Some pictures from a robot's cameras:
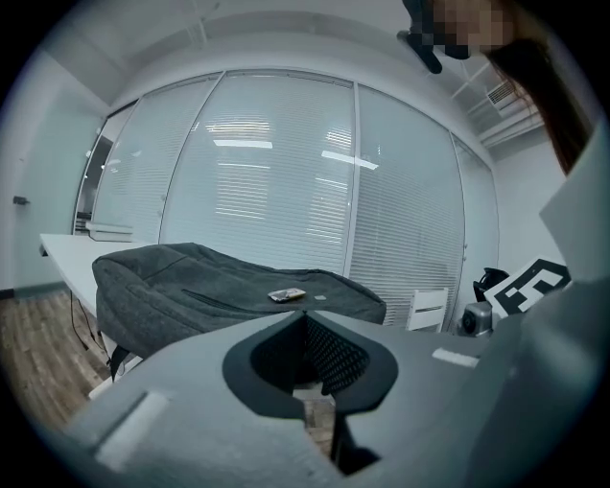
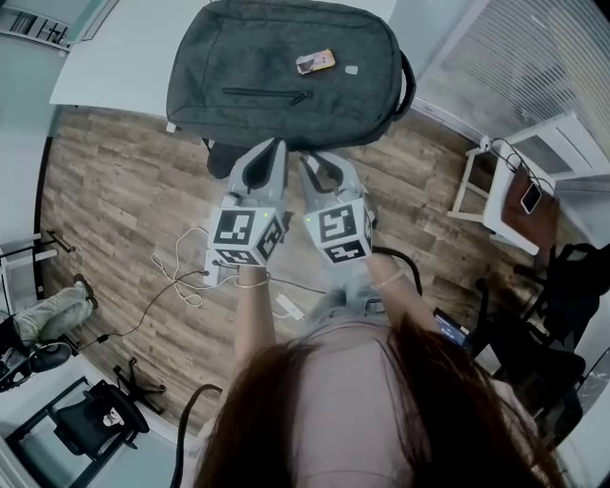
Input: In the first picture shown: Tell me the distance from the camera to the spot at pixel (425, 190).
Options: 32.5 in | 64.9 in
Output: 32.5 in
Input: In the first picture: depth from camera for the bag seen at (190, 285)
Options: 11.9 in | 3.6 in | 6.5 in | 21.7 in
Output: 6.5 in
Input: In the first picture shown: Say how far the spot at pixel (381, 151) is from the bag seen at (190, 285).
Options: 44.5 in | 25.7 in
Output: 44.5 in
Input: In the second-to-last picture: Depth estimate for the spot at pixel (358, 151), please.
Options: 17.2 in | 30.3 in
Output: 30.3 in
